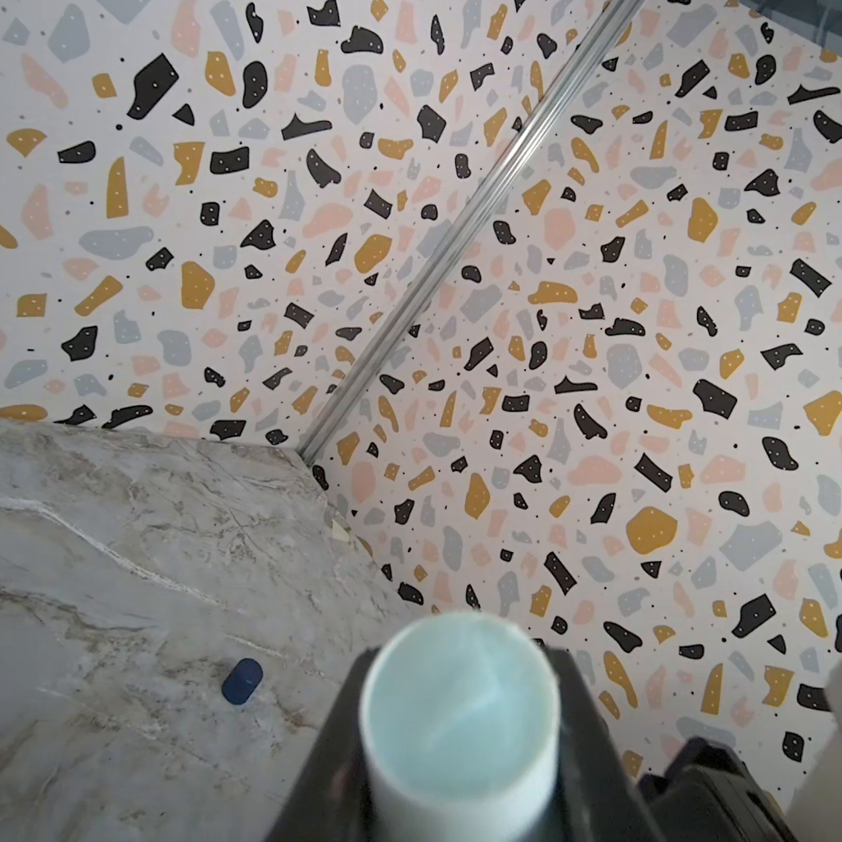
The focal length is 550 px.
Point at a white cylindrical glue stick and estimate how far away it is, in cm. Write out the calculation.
Location: (459, 707)
Endpoints: (359, 727), (558, 727)
Size in pixels = 558 - 359 = 199 px
Actual size ≈ 2.5 cm
Depth = focal length * actual size / size in pixels = 550 * 2.5 / 199 = 6.9 cm
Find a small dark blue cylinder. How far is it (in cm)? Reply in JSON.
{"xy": [246, 672], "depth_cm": 47.5}
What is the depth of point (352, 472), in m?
0.931
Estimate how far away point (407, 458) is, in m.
0.895
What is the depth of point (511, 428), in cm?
83.8
